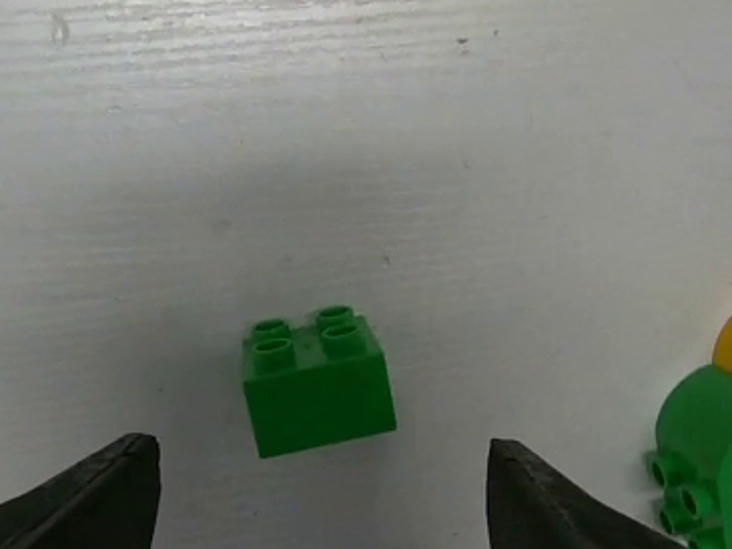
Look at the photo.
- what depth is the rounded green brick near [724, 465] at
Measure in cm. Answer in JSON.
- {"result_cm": 19.3}
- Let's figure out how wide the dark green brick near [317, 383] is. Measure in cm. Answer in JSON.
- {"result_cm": 3.1}
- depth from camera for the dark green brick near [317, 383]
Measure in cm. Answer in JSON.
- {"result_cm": 17.2}
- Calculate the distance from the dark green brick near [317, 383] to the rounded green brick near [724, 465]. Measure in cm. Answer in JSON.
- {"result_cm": 10.4}
